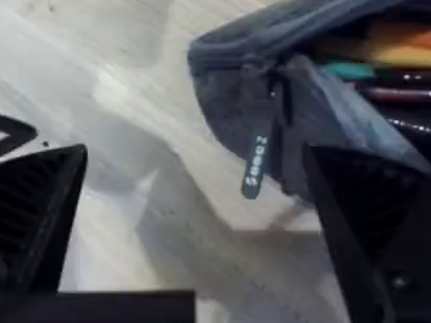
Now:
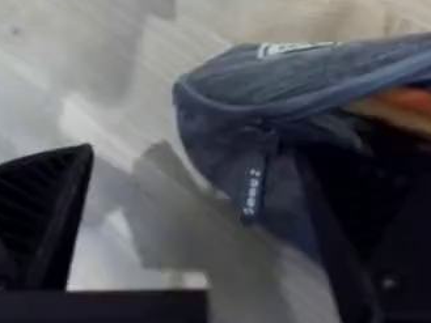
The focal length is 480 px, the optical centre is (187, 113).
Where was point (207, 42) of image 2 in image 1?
[233, 0]
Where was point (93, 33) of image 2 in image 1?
[124, 3]
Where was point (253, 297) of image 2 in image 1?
[284, 252]
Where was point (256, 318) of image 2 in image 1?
[287, 274]
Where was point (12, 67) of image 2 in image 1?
[49, 42]
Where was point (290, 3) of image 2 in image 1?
out of view
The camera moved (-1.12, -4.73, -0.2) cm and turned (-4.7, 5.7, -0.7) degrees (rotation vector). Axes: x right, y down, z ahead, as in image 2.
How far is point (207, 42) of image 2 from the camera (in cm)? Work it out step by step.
Same point in image 1: (233, 0)
Lens distortion: small
With the camera's turn undone = (233, 0) rotated by (4.7, -5.7, 0.7) degrees = (187, -42)
Disparity in y = -42 − 42 = -84 px
Pixels from centre = -42 − 113 = -155 px
Depth = (focal length × move down − pixels from centre × move ahead) / disparity = (480 × (-4.73) − (-155) × (-0.2)) / (-84) = (-2270.4 − 31) / (-84) = -2301.4 / (-84) = 27.4 cm
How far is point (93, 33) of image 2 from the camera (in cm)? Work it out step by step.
Same point in image 1: (124, 3)
Lens distortion: small
With the camera's turn undone = (124, 3) rotated by (4.7, -5.7, 0.7) degrees = (74, -43)
Disparity in y = -43 − 33 = -76 px
Pixels from centre = -43 − 113 = -156 px
Depth = (focal length × move down − pixels from centre × move ahead) / disparity = (480 × (-4.73) − (-156) × (-0.2)) / (-76) = (-2270.4 − 31.2) / (-76) = -2301.6 / (-76) = 30.3 cm
